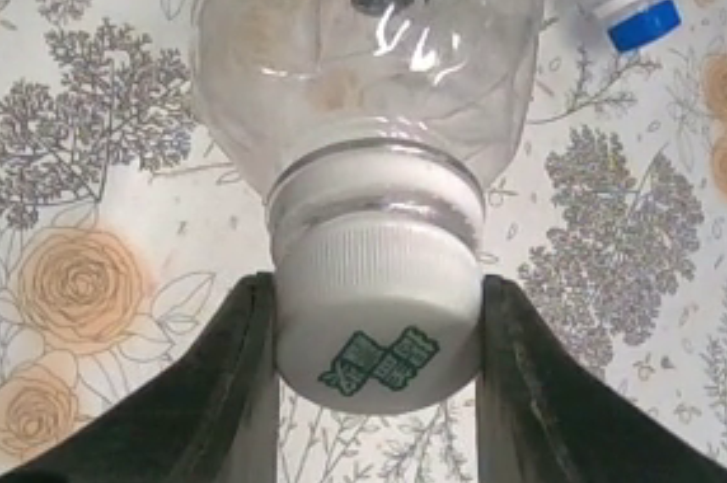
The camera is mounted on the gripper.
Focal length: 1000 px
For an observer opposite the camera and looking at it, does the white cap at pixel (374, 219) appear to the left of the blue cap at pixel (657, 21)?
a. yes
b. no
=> b.
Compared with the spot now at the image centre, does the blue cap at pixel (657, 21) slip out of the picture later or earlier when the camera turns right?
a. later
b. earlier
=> a.
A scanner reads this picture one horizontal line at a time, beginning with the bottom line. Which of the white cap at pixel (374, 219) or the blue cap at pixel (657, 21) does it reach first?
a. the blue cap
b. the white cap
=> b.
